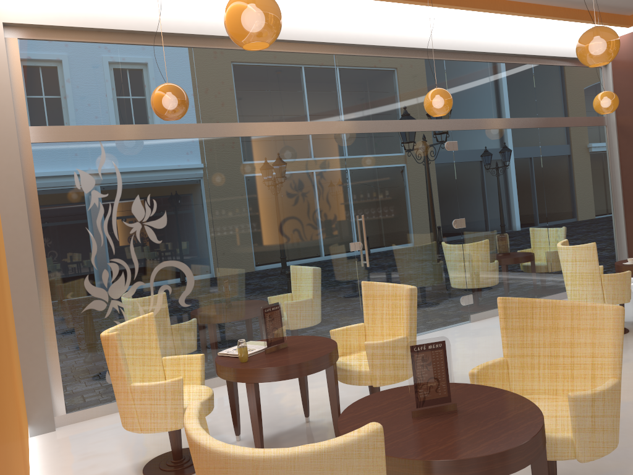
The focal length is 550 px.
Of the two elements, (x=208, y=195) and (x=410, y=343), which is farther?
(x=208, y=195)

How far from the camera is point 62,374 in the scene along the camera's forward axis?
485cm

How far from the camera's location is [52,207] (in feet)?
15.9

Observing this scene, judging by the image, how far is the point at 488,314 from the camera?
7268mm

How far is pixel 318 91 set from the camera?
20.1 ft

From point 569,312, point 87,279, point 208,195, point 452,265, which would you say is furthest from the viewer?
point 452,265

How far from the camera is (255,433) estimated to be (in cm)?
353

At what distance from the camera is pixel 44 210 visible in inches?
189

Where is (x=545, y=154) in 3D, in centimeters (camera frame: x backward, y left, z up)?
(-787, -329, 118)

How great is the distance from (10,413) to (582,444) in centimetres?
254

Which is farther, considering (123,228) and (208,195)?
(208,195)

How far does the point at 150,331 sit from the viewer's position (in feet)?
13.3

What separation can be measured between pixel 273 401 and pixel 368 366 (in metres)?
1.37

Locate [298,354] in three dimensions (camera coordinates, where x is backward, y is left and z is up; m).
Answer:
(-3.72, 0.12, -0.79)

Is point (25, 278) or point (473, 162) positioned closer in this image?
point (25, 278)

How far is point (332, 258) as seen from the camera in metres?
6.17

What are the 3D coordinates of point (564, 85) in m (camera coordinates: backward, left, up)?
(-8.09, -3.66, 2.25)

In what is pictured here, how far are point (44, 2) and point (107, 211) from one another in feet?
6.13

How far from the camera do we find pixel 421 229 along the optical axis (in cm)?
677

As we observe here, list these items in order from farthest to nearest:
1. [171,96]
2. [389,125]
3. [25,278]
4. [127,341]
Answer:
[389,125] → [25,278] → [171,96] → [127,341]

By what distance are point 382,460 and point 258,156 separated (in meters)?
4.57

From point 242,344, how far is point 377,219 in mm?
3197

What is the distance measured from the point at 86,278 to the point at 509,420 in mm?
3961
